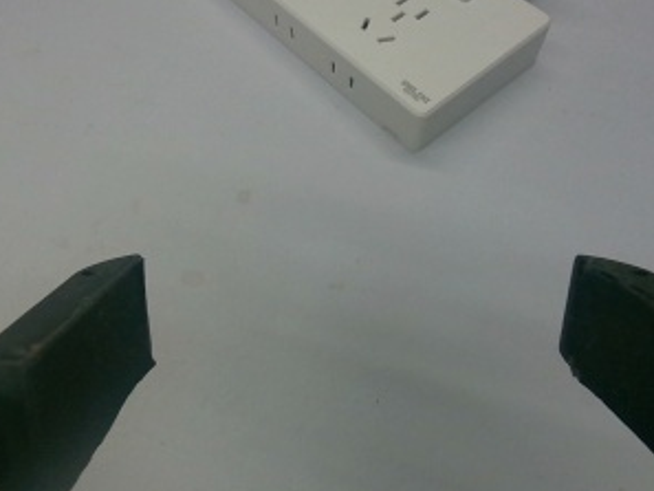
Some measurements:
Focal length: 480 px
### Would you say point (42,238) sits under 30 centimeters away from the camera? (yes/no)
Yes

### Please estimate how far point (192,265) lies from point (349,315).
67 millimeters

